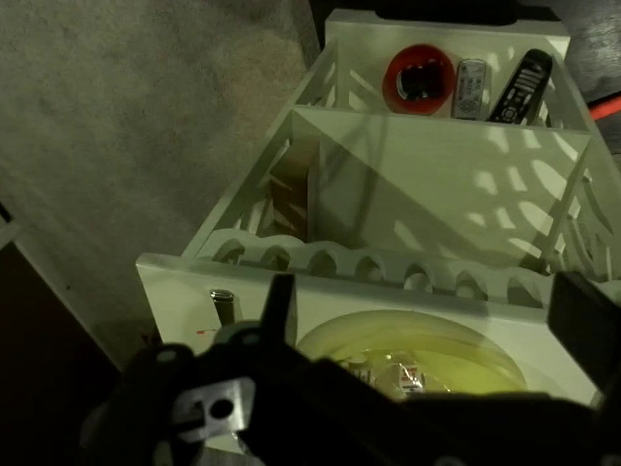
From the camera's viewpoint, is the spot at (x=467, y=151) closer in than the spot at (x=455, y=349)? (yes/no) no
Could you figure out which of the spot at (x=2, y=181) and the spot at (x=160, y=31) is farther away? the spot at (x=2, y=181)
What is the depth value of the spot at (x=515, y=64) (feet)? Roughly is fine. about 3 feet
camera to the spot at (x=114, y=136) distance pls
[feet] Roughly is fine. about 5 feet
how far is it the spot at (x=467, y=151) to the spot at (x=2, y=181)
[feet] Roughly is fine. about 6 feet
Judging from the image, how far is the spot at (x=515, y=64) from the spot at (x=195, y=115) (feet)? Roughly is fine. about 3 feet
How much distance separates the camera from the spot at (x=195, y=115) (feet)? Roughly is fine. about 5 feet
